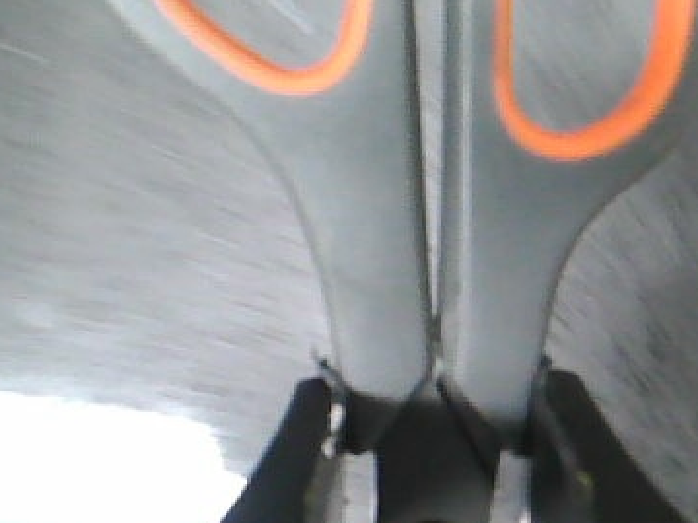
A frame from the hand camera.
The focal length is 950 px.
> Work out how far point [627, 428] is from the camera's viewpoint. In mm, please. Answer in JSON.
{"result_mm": 220}
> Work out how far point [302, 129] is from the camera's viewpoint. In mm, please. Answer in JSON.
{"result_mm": 110}
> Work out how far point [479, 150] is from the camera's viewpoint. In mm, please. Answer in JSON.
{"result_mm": 112}
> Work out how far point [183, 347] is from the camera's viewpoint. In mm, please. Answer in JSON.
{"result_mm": 230}
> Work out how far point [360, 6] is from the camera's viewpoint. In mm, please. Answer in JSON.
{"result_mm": 109}
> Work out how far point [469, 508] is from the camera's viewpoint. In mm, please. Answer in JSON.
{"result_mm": 122}
